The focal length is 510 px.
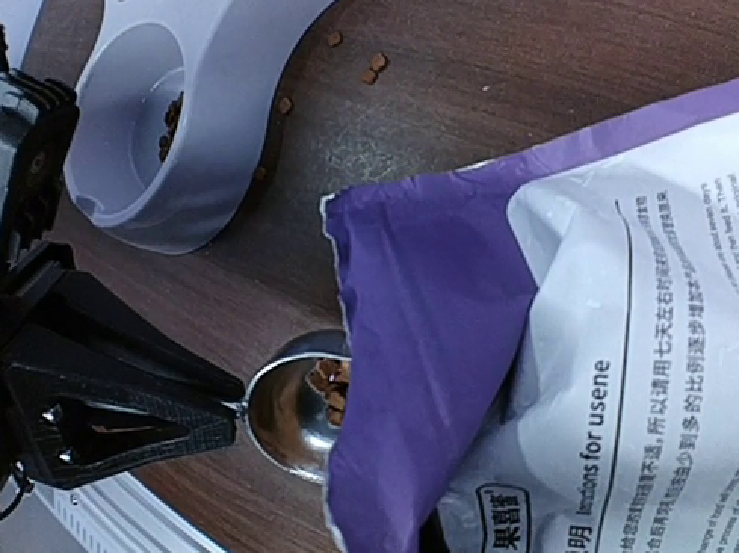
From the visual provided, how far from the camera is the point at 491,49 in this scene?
0.227 m

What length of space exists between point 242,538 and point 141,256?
204 millimetres

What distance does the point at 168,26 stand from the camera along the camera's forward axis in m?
0.258

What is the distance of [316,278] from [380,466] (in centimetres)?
20.5

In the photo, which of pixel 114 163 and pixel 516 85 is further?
pixel 114 163

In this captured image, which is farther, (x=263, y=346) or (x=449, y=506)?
(x=263, y=346)

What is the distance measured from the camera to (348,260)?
112 millimetres

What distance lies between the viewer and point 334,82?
0.874ft

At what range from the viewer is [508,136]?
0.225 meters

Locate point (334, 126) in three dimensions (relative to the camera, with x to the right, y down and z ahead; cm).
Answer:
(-1.9, -8.0, 26.7)

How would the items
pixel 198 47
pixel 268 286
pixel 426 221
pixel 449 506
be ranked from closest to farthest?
1. pixel 449 506
2. pixel 426 221
3. pixel 198 47
4. pixel 268 286

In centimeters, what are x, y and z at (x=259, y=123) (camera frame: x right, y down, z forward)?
(-6.4, -8.7, 28.0)

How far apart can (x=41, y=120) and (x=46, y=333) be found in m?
0.070

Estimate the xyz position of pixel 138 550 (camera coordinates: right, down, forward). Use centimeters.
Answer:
(-19.1, 22.6, 35.2)

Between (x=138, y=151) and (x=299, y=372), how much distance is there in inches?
9.74

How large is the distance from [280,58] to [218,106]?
48 mm

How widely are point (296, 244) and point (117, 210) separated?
4.90 inches

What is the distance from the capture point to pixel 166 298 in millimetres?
325

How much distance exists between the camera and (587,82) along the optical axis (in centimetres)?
20.8

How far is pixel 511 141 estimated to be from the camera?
224 millimetres

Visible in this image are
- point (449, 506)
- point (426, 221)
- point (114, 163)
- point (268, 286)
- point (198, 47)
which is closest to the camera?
point (449, 506)

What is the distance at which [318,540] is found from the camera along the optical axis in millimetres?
275
